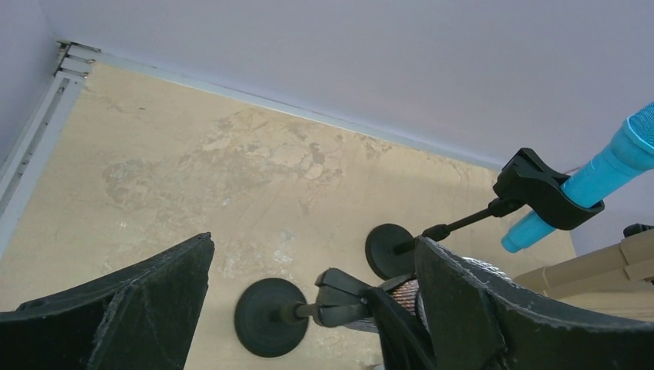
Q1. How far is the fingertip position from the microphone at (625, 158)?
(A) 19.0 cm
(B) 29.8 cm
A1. (B) 29.8 cm

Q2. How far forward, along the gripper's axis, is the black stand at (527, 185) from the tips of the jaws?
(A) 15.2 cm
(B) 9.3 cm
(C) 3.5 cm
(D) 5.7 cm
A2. (A) 15.2 cm

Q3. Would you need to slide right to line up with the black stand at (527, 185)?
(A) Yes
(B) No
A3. (A) Yes

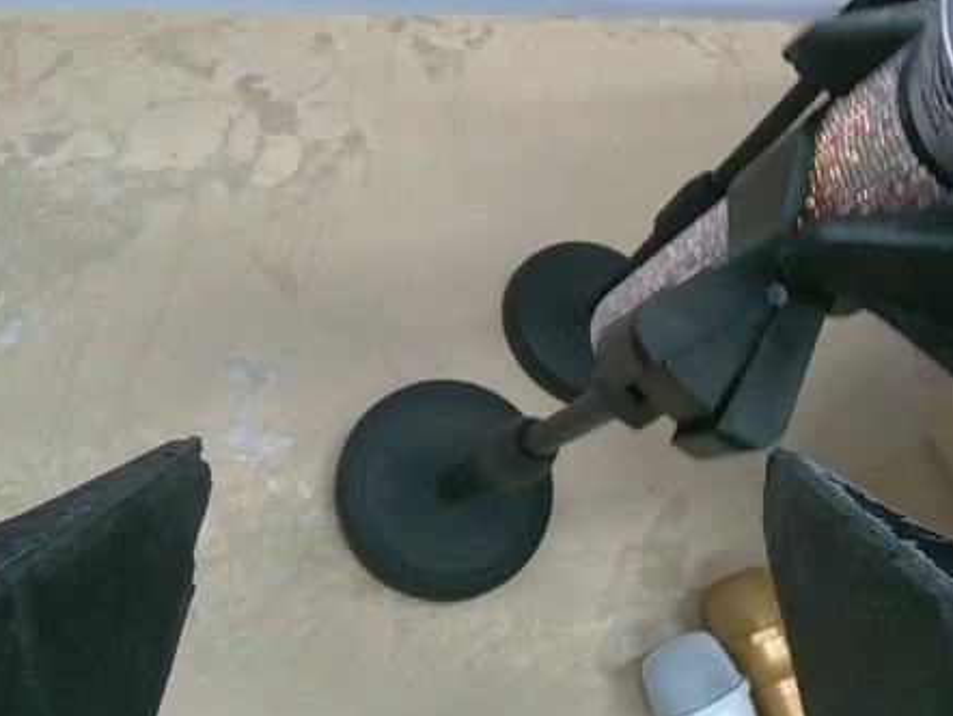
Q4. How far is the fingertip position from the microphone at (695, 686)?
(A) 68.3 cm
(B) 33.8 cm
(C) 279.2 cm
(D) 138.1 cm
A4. (B) 33.8 cm

